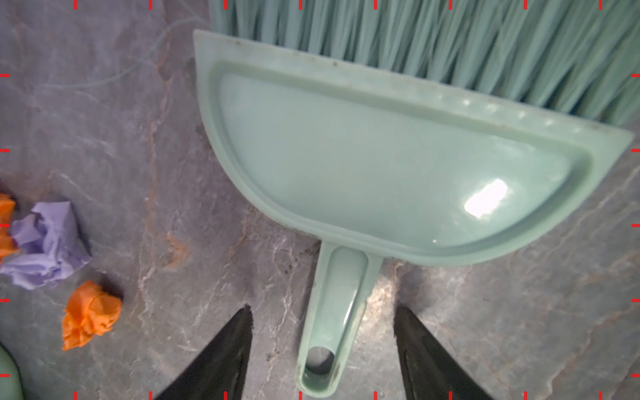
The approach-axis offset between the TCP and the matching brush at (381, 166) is 8 mm.
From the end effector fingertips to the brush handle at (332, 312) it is 6 mm.
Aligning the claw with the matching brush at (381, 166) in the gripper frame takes 20 mm right and 61 mm up.
